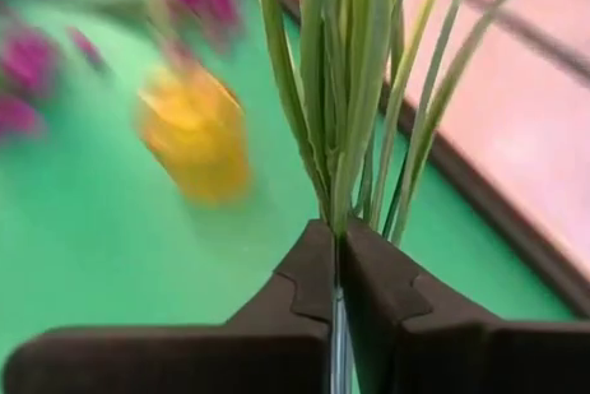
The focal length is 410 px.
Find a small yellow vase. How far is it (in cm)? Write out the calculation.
Position in the image: (194, 131)
Endpoints: (145, 142), (245, 128)
Apparent size = √((245 - 145)² + (142 - 128)²) = 101 px
Real size ≈ 6.9 cm
Depth = focal length × real size / apparent size = 410 × 6.9 / 101 = 28.0 cm
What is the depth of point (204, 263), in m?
0.312
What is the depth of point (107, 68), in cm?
45.2
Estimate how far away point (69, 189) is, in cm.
36.2
